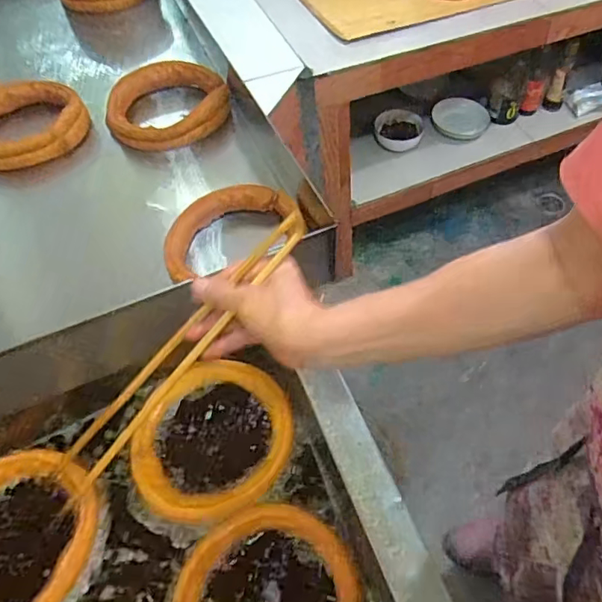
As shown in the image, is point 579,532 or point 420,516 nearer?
point 579,532

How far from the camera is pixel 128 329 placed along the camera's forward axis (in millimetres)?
536

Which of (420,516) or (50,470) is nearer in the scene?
(50,470)

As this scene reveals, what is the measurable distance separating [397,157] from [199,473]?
1022 mm

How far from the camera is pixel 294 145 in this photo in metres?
1.120

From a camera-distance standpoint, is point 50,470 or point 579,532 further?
point 50,470

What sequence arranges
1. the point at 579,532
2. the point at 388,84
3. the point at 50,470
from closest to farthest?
the point at 579,532 < the point at 50,470 < the point at 388,84

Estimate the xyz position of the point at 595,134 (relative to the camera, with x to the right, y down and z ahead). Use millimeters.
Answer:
(182, -102, 294)

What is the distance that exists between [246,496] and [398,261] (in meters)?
1.090

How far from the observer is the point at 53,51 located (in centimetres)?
127.6

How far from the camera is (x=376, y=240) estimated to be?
5.100 ft

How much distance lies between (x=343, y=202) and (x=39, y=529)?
3.118 ft

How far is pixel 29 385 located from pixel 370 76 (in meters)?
0.819

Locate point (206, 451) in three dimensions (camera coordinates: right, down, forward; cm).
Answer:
(-9.4, 15.3, 64.2)

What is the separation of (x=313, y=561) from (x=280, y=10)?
1143 millimetres

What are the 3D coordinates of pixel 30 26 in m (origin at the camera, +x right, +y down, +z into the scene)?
(-0.640, -0.667, 1.299)

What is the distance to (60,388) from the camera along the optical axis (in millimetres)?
583

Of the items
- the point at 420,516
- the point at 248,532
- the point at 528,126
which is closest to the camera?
the point at 248,532

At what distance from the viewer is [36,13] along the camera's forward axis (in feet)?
4.200

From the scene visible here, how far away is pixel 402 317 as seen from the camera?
1.362 ft

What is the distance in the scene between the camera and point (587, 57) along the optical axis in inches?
55.94

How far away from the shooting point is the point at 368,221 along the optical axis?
1.453 m

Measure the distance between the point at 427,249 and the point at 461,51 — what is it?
0.643 metres
